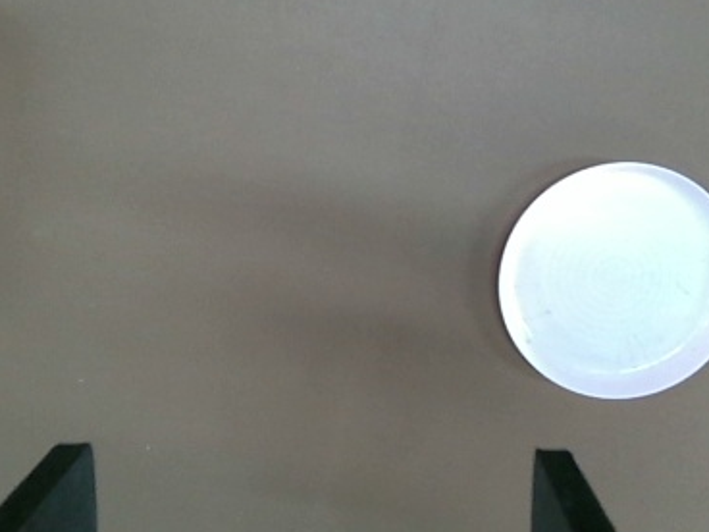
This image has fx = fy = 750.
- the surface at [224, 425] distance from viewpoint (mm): 635
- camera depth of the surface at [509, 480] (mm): 634
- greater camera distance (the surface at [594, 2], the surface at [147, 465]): surface at [147, 465]
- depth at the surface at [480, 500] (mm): 639
